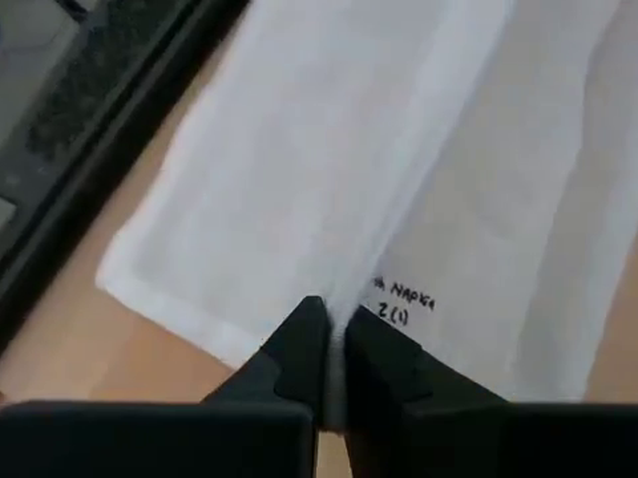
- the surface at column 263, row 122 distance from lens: 20 centimetres
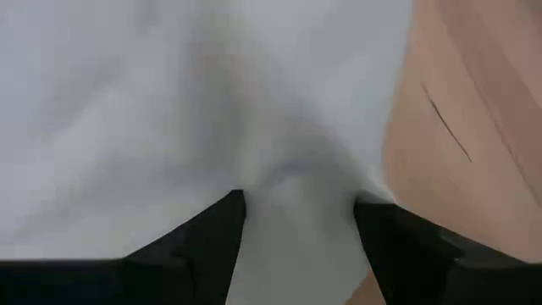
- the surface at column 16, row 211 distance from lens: 11 centimetres
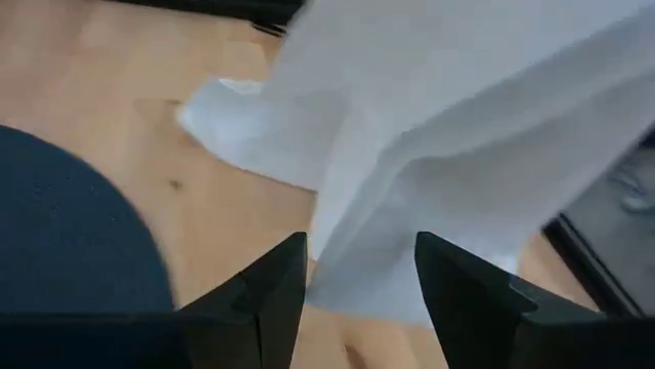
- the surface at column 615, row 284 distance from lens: 27 centimetres
